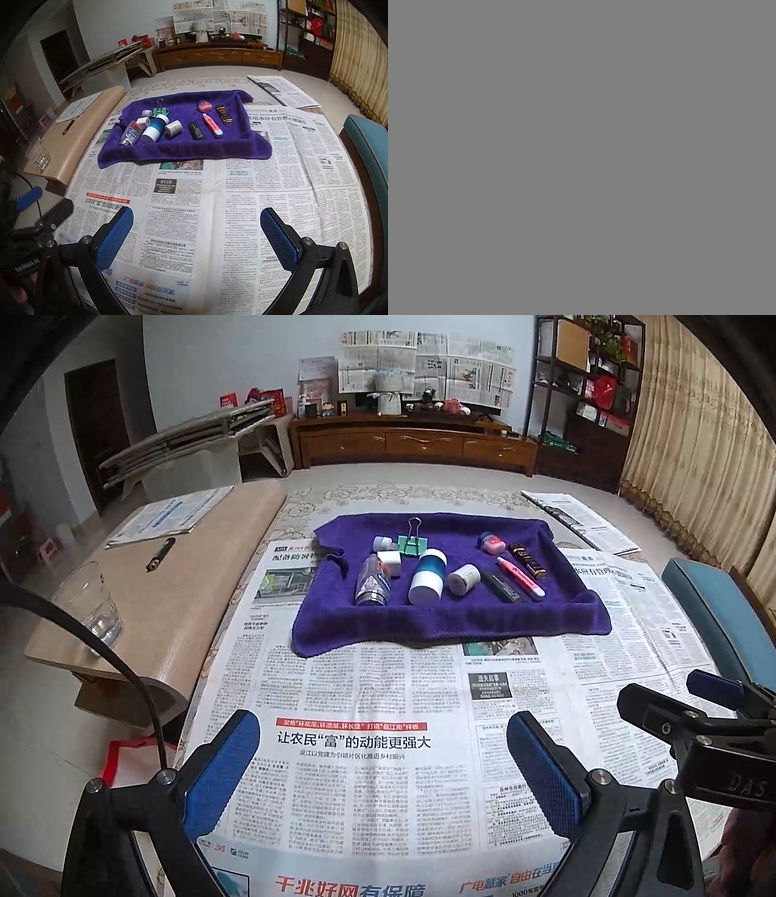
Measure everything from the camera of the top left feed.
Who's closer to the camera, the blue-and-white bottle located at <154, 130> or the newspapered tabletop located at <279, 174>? newspapered tabletop
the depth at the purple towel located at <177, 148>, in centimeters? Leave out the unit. 28.3
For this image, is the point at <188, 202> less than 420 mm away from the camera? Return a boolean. True
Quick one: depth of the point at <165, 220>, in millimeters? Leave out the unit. 232
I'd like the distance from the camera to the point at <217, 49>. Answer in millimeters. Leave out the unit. 1539
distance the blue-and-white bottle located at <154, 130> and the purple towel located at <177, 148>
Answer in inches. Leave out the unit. 3.1
